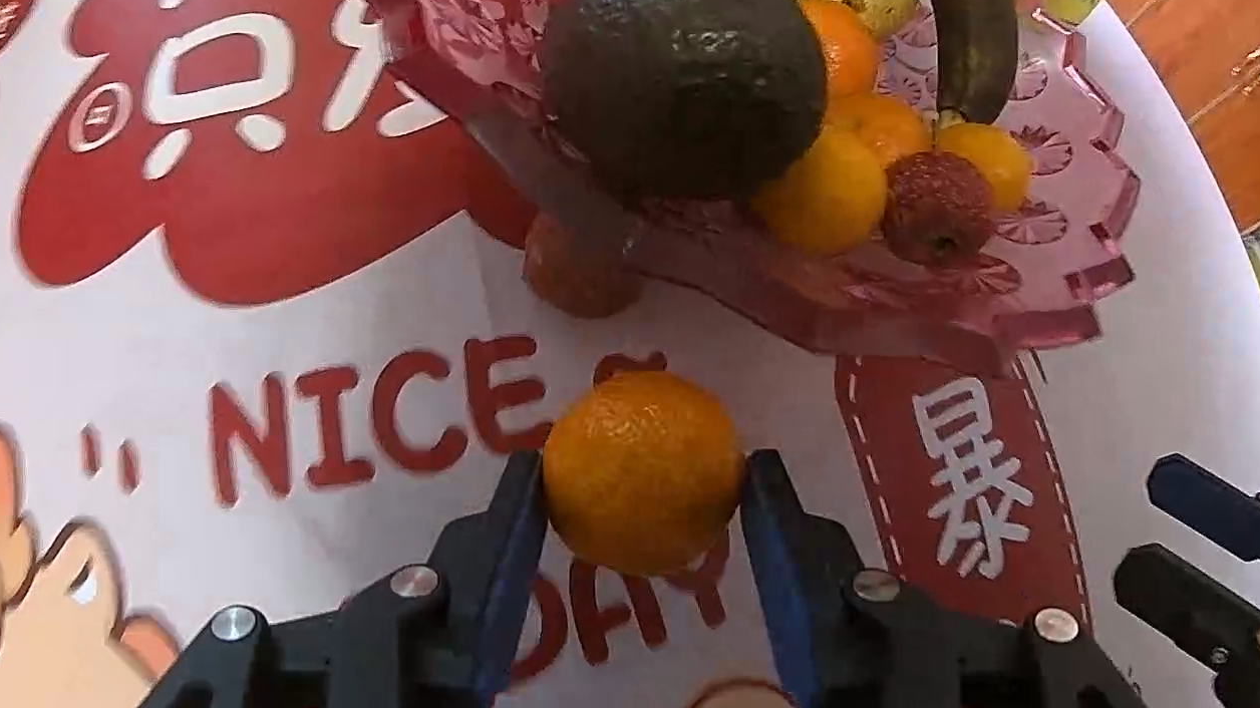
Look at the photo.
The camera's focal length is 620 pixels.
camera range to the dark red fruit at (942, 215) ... 14.1 centimetres
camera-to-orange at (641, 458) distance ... 10.2 centimetres
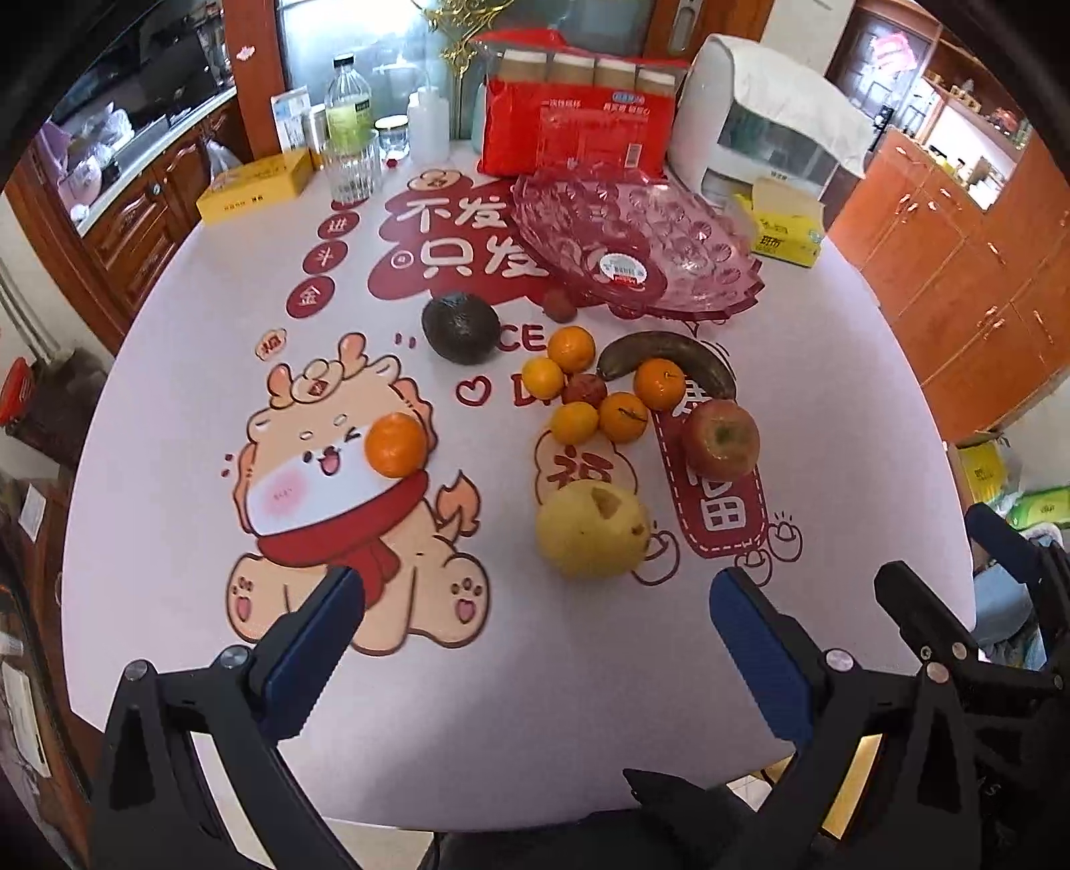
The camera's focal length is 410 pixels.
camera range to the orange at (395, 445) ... 27.0 centimetres
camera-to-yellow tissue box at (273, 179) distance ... 40.6 centimetres
